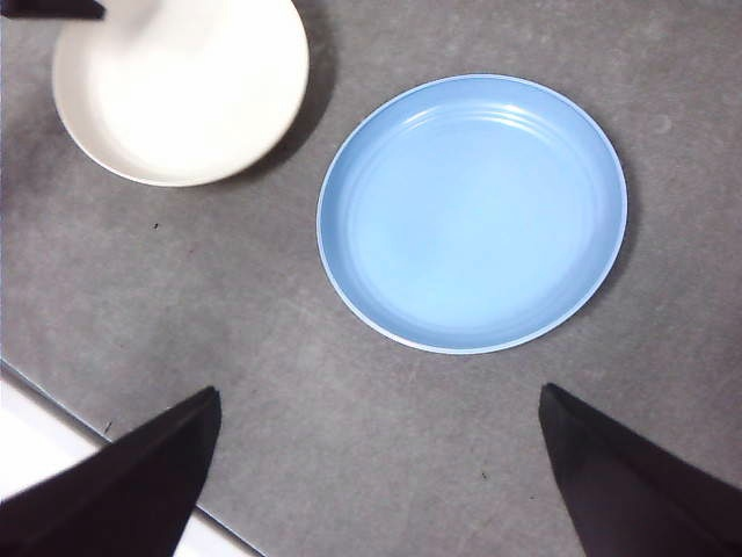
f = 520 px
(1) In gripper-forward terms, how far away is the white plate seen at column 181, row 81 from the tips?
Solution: 0.380 metres
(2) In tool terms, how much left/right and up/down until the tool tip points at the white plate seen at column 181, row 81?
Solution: left 0.172 metres and up 0.065 metres
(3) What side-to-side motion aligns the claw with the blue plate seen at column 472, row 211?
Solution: right 0.063 metres
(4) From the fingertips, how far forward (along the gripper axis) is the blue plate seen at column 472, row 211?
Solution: 0.249 metres
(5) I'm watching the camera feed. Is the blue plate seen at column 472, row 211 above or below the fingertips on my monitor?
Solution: above
